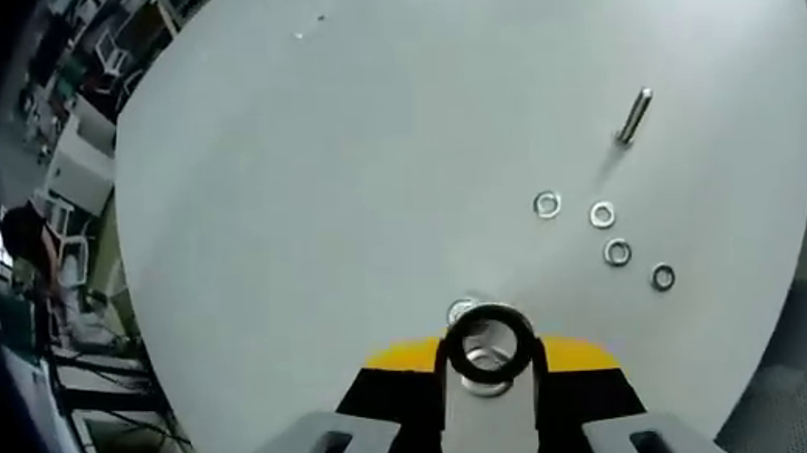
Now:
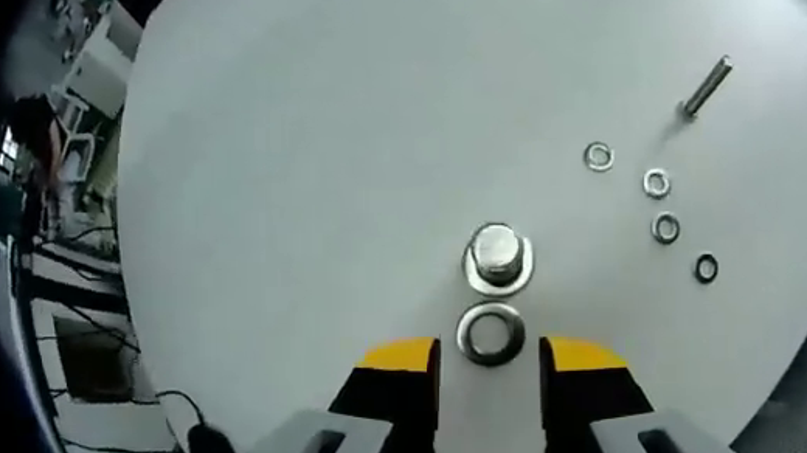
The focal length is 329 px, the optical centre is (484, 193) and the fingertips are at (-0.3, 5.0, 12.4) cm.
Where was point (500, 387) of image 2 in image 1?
[501, 410]
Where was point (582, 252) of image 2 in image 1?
[545, 290]
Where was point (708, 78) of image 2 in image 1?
[634, 107]
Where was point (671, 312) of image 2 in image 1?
[636, 323]
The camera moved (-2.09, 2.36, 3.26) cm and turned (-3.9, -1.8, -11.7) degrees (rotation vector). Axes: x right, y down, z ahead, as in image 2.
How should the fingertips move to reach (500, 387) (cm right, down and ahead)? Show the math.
Same point in image 1: (501, 410)
Lens distortion: too large to triangulate
Depth by eye ≈ 15.6 cm
Right of the camera ≈ 0.8 cm
Down from the camera ≈ 10.5 cm
Offset = (right, down, depth) - fingertips = (0.8, 10.5, 15.6) - (-0.3, 5.0, 12.4) = (1.1, 5.5, 3.2) cm
Would the fingertips close on that exact spot? no
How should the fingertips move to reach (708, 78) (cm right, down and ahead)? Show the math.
Same point in image 1: (634, 107)
Lens distortion: too large to triangulate
Depth by eye ≈ 16.1 cm
Right of the camera ≈ 13.9 cm
Down from the camera ≈ -7.2 cm
Offset = (right, down, depth) - fingertips = (13.9, -7.2, 16.1) - (-0.3, 5.0, 12.4) = (14.2, -12.2, 3.7) cm
Would the fingertips close on that exact spot? no
